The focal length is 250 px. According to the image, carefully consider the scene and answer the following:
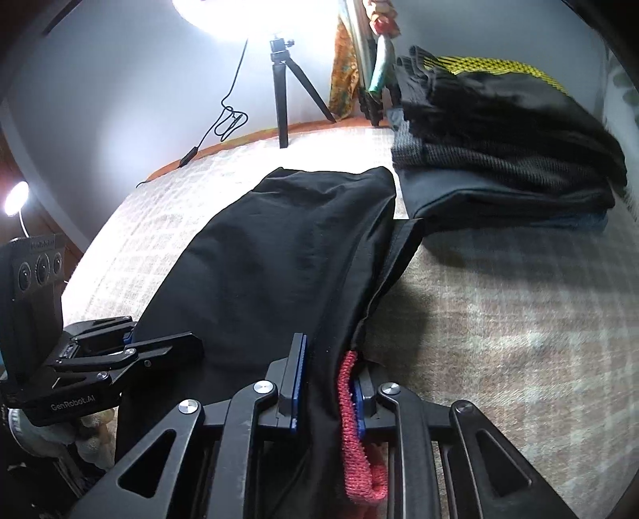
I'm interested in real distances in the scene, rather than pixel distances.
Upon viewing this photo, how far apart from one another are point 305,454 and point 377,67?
1.389 feet

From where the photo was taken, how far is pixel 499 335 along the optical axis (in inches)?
5.08

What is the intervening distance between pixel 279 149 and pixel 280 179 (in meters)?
0.220

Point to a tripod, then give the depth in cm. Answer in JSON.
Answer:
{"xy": [283, 88], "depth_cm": 31.2}

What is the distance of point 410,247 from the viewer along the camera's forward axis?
0.124 m

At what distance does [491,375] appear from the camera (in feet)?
0.379

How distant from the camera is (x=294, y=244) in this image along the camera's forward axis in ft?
0.517

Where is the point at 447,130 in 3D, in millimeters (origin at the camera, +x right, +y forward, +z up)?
(102, 153, 117)

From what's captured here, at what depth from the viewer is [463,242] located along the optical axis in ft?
0.588

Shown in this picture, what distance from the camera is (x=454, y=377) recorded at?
0.122 m

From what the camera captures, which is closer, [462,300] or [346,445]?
[346,445]

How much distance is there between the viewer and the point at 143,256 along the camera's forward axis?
0.276 meters

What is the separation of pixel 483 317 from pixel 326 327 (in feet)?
0.364

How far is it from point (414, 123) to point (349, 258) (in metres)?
0.140

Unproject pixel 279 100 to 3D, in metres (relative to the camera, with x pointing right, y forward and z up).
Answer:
(-0.068, 0.323, 0.287)

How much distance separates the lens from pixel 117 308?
22.9cm

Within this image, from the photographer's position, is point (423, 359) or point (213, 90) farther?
point (213, 90)

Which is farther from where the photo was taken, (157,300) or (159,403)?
(157,300)
